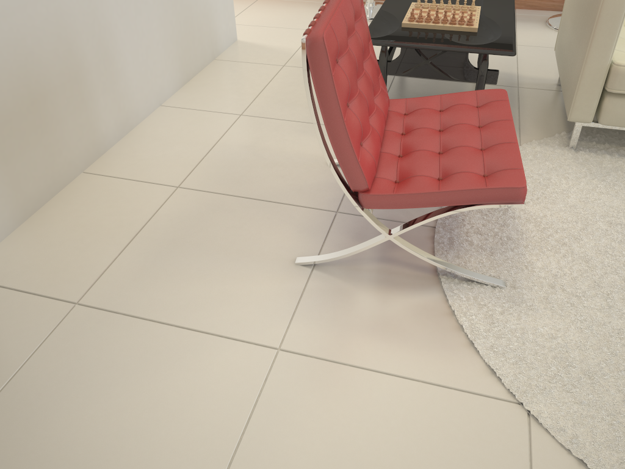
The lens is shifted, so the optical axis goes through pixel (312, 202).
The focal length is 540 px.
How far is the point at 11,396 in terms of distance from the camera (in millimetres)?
1485

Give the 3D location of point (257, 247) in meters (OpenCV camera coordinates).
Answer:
(-0.20, 0.16, 1.97)

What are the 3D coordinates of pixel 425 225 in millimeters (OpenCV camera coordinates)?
(429, 88, 2058)

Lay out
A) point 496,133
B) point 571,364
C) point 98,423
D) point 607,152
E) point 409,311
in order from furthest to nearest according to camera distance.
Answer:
point 607,152, point 496,133, point 409,311, point 571,364, point 98,423

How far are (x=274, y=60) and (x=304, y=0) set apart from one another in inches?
54.1

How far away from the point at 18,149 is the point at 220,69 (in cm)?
155

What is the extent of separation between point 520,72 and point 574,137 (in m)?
0.92

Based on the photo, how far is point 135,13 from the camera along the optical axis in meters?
2.62

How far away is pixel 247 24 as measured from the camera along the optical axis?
13.4ft

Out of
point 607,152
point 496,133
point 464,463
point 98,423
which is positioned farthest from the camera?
point 607,152

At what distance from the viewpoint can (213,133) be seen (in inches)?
106

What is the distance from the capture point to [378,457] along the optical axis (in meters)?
1.32

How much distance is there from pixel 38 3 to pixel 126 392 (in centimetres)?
148

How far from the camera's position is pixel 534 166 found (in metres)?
2.36

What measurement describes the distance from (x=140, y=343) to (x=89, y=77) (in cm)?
131

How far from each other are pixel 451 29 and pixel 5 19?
6.19 ft

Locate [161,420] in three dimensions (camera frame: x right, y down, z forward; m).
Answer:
(-0.40, 0.57, 1.41)

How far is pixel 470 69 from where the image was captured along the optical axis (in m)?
2.48

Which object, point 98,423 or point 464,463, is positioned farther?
point 98,423

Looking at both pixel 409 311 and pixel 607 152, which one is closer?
pixel 409 311

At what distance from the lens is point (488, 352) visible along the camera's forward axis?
156 centimetres

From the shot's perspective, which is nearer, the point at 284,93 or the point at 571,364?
the point at 571,364

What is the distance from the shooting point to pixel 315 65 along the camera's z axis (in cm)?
145
